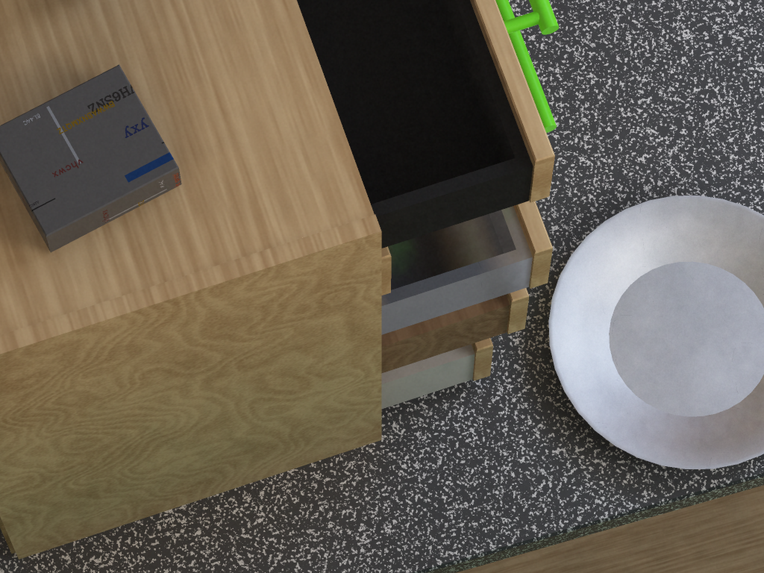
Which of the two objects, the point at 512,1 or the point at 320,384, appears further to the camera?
the point at 512,1

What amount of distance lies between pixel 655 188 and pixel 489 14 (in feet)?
1.44

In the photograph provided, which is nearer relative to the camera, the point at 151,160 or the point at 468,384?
the point at 151,160

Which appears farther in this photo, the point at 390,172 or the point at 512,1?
the point at 512,1

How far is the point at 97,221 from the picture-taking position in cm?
185.2

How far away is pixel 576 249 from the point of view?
7.508 feet

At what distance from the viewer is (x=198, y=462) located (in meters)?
2.17

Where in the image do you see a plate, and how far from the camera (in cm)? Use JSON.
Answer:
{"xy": [668, 331], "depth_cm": 228.9}

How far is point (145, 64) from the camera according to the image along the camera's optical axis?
1894 mm

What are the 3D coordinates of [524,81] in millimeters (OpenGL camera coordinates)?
(82, 117, -1905)

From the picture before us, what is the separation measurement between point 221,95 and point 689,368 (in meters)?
0.52

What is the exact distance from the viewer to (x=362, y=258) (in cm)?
189.6

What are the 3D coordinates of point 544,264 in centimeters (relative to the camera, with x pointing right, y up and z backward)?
(10.1, 1.4, -207.6)

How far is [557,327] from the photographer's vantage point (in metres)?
2.27

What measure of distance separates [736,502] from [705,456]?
95.4 cm

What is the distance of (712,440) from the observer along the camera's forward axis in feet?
7.40

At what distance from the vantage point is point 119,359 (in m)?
1.92

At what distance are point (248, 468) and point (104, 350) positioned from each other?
1.136 ft
